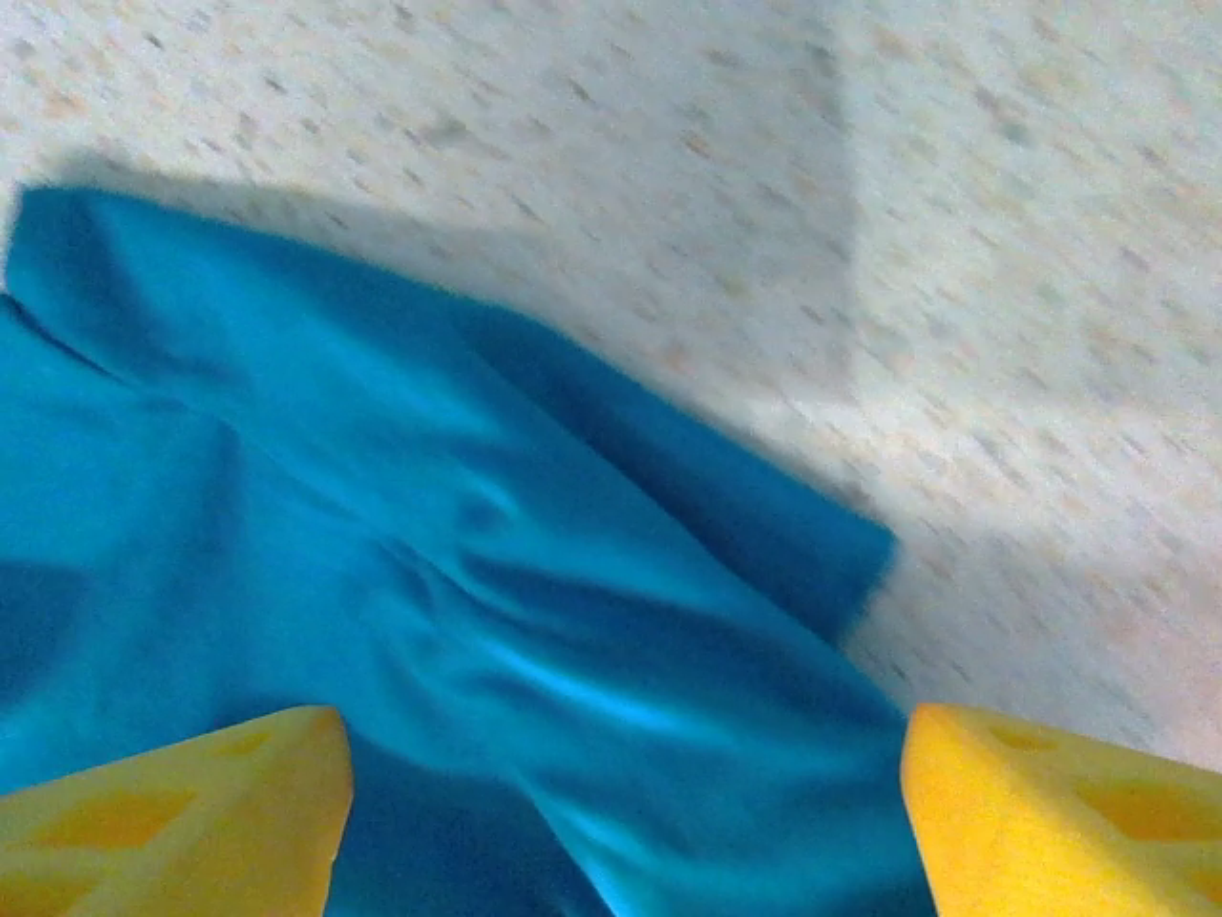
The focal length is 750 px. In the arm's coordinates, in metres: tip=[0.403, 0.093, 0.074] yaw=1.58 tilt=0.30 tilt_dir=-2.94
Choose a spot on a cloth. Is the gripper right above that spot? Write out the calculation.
Cloth: at (302, 476)
Going straight down, the gripper lands at: (635, 644)
Offset right in the picture: about -0.062 m
Offset up in the picture: about 0.026 m
Picture right, in the arm's axes = (cos(yaw), sin(yaw)) = (cos(1.58), sin(1.58)) = (-0.009, 1.000)
Picture up, in the arm's axes = (-sin(yaw), cos(yaw)) = (-1.000, -0.009)
Move = offset right * picture right + offset up * picture up = -0.062 * (-0.009, 1.000) + 0.026 * (-1.000, -0.009) = (-0.025, -0.062) m
Goal = tip + move = (0.403, 0.093) + (-0.025, -0.062) = (0.378, 0.031) m
Length of the move = sqrt((-0.025)^2 + (-0.062)^2) = 0.067 m
Lined up (within 0.02 m)? 0.067 >= 0.02, so no
